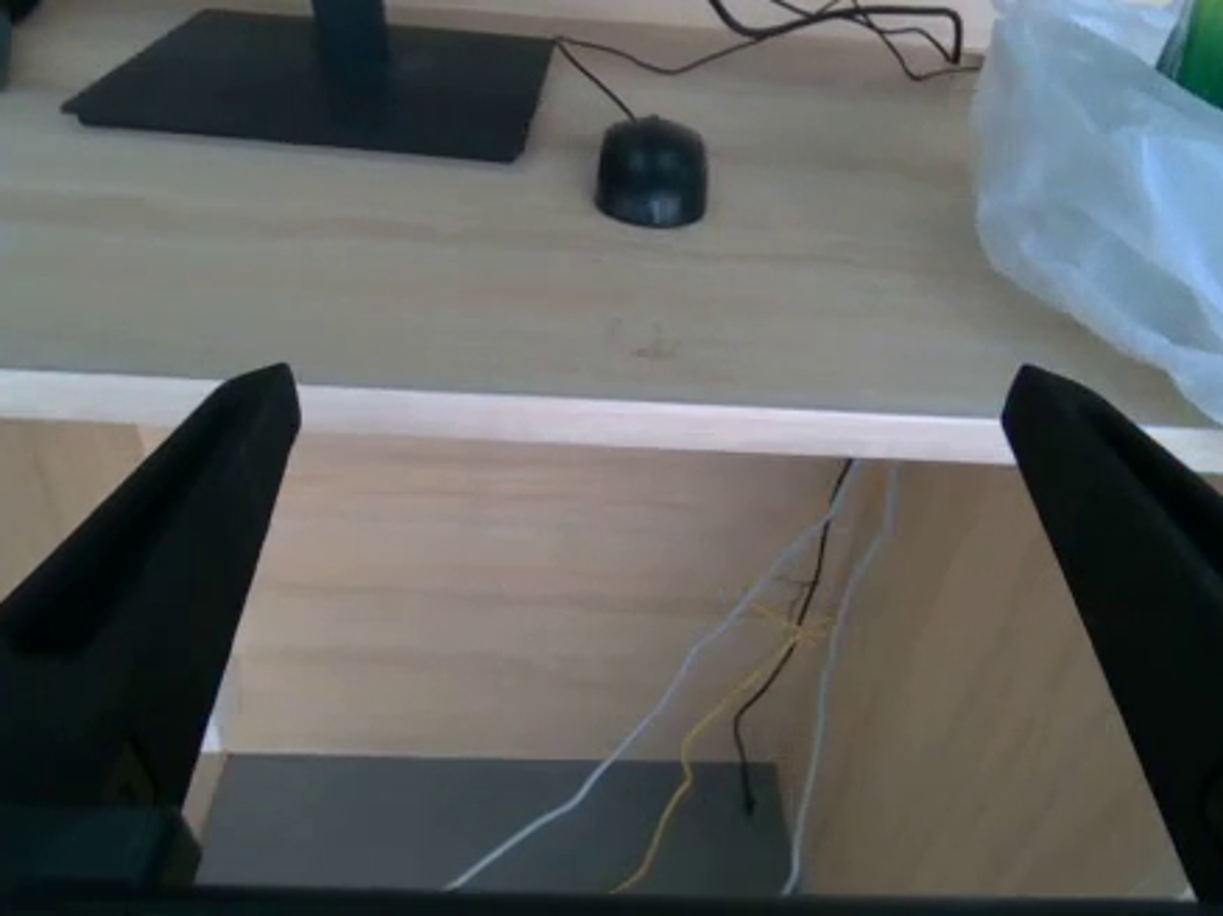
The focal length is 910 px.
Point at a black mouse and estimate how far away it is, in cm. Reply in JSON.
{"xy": [651, 160], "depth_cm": 40.3}
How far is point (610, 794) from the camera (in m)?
1.130
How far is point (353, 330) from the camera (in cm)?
31.3
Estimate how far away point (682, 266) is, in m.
0.375
